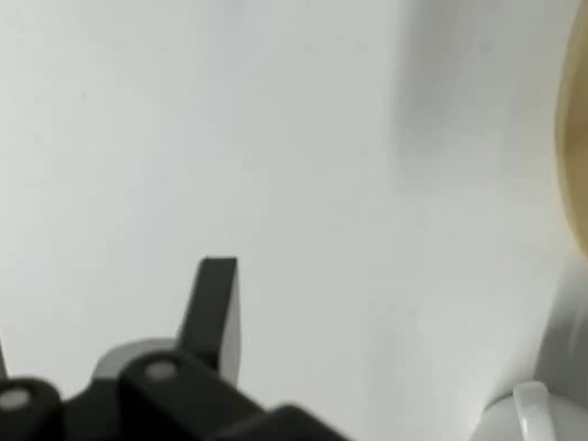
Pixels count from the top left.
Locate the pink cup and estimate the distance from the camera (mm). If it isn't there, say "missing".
missing
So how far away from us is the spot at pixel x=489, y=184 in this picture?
226 millimeters
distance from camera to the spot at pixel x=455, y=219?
233 millimeters
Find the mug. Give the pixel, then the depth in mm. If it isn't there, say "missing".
x=564, y=431, 245 millimeters
